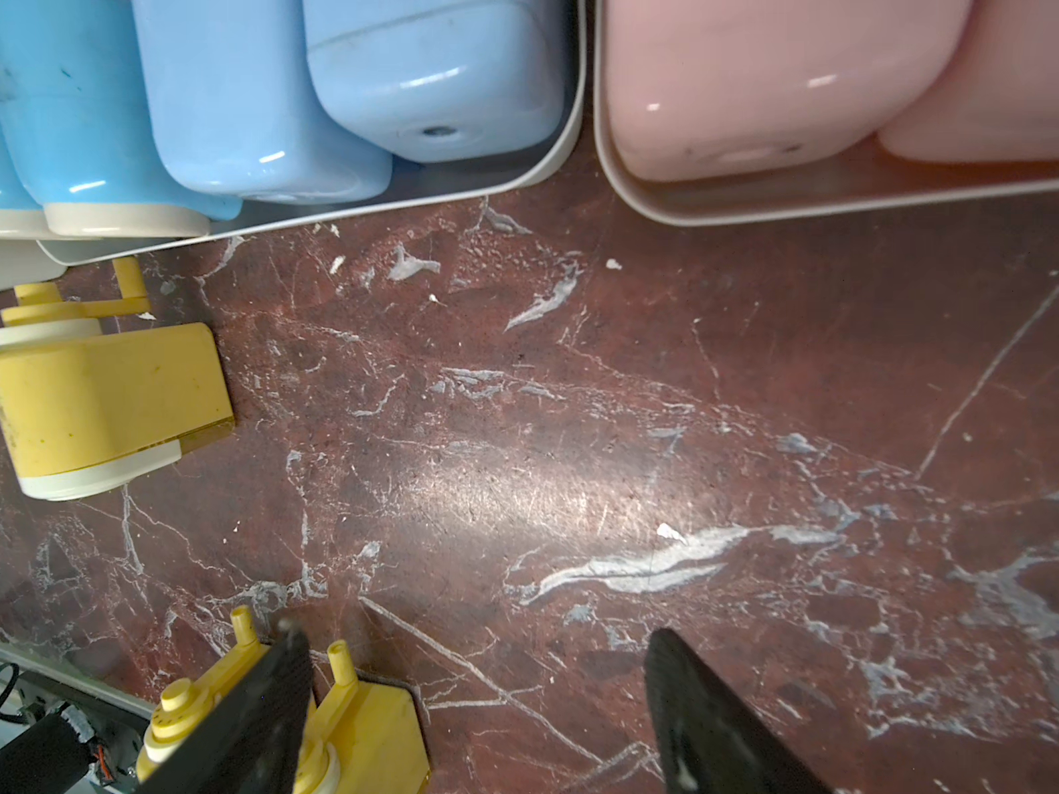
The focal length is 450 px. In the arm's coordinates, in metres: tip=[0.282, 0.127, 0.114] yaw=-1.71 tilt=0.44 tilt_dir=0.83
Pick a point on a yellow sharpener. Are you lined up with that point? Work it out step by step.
Yellow sharpener: at (108, 405)
Spot straight below the gripper: (568, 470)
Gap right in the picture ≈ -0.194 m
Gap up in the picture ≈ 0.021 m
Picture right, in the arm's axes = (cos(yaw), sin(yaw)) = (cos(-1.71), sin(-1.71)) = (-0.139, -0.990)
Picture up, in the arm's axes = (-sin(yaw), cos(yaw)) = (0.990, -0.139)
Move = gap right · picture right + gap up · picture up = -0.194 · (-0.139, -0.990) + 0.021 · (0.990, -0.139) = (0.048, 0.189) m
Goal = tip + move = (0.282, 0.127) + (0.048, 0.189) = (0.330, 0.316) m
Distance to move = √(0.048² + 0.189²) = 0.195 m
Lined up (within 0.02 m)? 0.195 ≥ 0.02, so no
